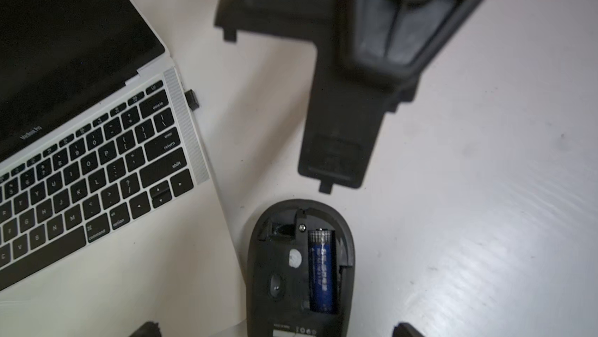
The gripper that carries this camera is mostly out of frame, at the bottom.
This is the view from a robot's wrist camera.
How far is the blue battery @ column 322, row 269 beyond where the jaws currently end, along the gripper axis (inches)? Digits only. 1.5
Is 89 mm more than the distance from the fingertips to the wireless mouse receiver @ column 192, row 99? No.
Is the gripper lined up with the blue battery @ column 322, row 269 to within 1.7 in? Yes.
